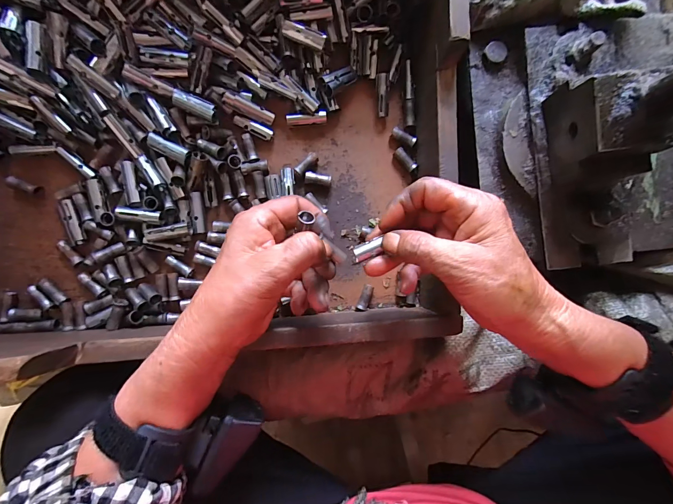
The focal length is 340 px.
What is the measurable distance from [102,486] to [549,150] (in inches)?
15.36

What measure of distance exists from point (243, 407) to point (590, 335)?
0.23 metres

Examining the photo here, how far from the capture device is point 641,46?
0.991ft

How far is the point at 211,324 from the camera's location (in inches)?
7.98

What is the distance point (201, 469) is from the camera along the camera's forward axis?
0.24 m

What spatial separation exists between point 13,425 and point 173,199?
217 mm

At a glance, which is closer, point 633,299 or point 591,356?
point 591,356

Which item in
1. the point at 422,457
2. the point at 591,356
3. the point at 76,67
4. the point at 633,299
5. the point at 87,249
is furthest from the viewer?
the point at 422,457

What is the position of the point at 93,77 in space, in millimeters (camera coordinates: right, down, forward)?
(-191, -137, 265)

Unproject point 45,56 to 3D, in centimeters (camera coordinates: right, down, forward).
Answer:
(-22.3, -15.0, 25.9)

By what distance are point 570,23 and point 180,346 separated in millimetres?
391

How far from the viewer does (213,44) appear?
278 mm

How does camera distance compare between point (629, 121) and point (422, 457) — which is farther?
point (422, 457)

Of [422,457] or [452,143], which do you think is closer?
[452,143]

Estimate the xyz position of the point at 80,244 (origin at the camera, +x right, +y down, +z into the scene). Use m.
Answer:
(-0.221, -0.006, 0.293)

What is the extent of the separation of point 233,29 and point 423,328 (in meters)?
0.30

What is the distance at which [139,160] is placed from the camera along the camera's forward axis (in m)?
0.29

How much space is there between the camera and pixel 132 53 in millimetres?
272

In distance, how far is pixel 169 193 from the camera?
296mm

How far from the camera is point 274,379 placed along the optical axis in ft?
1.07

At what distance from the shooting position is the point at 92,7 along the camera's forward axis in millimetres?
273

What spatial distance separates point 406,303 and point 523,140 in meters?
0.18

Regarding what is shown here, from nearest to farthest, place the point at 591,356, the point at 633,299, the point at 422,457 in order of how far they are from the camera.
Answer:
the point at 591,356
the point at 633,299
the point at 422,457
